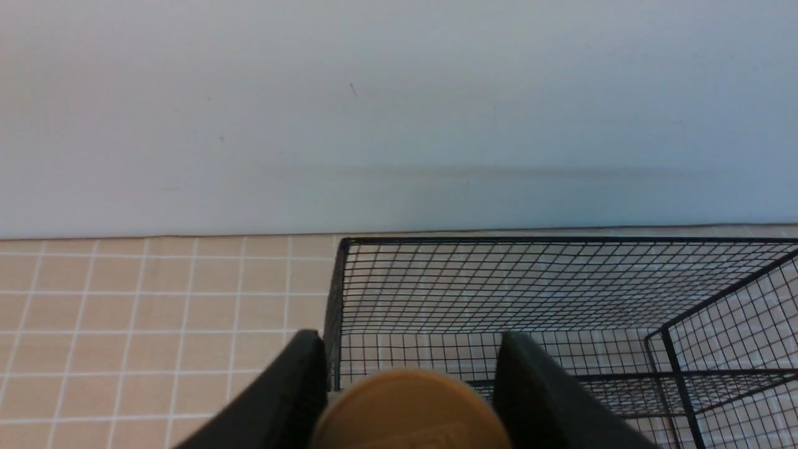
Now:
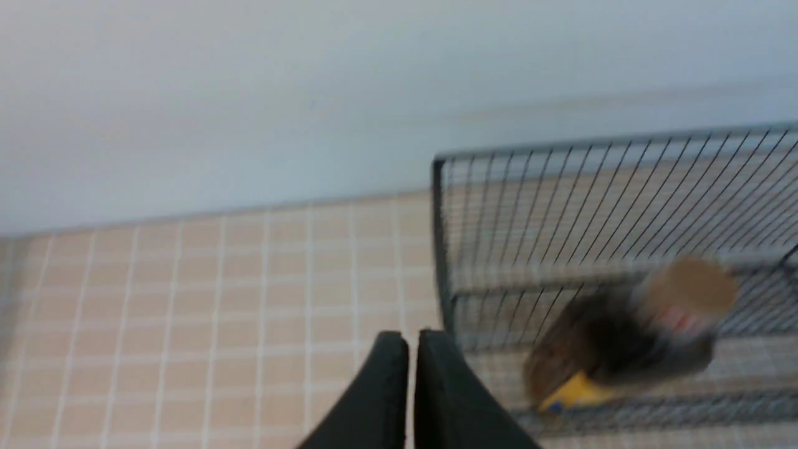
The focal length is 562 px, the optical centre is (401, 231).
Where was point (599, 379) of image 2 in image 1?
out of view
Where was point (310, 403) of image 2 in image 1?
out of view
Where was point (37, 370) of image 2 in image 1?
out of view
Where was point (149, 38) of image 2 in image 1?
[32, 75]
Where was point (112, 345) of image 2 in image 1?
out of view
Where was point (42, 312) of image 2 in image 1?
out of view
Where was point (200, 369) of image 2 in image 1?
[45, 433]
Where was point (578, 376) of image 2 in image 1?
out of view
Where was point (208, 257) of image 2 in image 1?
[68, 303]
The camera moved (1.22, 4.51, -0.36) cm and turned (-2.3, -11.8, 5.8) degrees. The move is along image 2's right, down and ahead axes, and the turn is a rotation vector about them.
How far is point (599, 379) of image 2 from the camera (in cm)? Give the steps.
In image 1: out of view, so can't triangulate
Estimated depth ≈ 32.3 cm
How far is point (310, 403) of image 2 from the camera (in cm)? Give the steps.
In image 1: out of view, so can't triangulate
Estimated depth ≈ 52.9 cm
